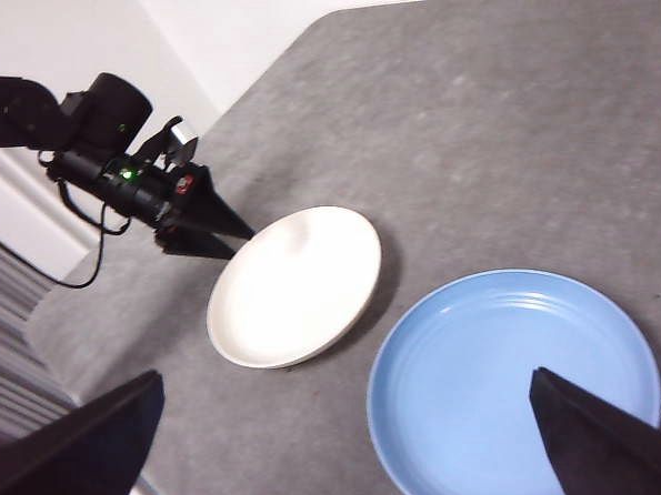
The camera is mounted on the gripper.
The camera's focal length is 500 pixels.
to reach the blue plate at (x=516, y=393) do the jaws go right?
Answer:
Yes.
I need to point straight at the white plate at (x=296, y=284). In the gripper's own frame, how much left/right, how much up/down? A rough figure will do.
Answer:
Left by 2 inches, then down by 6 inches.
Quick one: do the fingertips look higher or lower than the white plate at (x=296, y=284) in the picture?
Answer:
Lower.
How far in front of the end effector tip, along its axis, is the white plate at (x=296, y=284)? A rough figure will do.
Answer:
15 inches.
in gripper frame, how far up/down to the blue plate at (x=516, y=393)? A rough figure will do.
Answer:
Down by 6 inches.
